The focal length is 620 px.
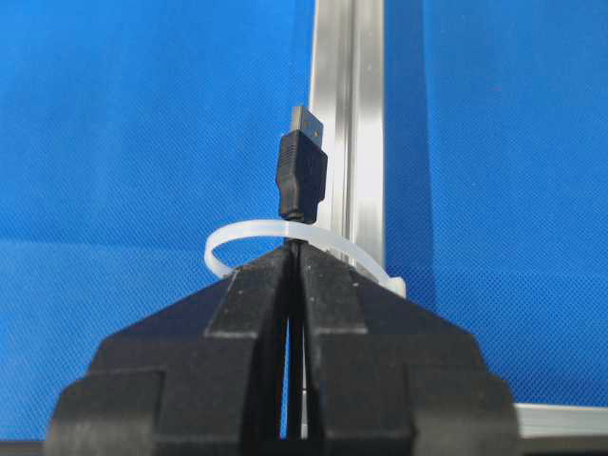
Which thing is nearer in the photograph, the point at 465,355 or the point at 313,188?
the point at 465,355

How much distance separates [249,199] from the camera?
0.258 m

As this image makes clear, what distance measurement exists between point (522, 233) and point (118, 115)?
0.182 metres

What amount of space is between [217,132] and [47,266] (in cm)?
9.0

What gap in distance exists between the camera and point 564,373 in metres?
0.226

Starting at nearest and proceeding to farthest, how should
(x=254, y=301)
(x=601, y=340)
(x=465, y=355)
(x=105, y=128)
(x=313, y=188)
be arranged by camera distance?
(x=465, y=355), (x=254, y=301), (x=313, y=188), (x=601, y=340), (x=105, y=128)

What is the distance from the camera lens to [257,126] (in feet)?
0.900

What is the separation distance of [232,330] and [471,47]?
0.819 ft

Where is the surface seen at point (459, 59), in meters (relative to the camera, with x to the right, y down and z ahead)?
(0.075, -0.084, 0.291)

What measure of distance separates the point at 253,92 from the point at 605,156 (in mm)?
158

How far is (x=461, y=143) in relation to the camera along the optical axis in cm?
27.1

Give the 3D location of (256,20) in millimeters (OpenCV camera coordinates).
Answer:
(-21, -105, 301)

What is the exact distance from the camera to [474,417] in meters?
0.066

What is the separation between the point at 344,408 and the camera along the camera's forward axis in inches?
2.67

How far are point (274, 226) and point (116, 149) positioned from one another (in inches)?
4.96

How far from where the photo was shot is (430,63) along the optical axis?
0.952 feet

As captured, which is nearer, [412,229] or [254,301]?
[254,301]

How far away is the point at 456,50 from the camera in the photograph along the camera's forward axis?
293 mm

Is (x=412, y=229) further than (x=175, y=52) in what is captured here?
No

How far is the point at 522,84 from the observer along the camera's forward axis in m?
0.285

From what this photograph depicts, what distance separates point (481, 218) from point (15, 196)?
0.635ft

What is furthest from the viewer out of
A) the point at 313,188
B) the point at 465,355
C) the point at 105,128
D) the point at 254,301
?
the point at 105,128

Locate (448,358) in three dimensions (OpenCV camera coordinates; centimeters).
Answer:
(1.8, 1.5, 7.6)
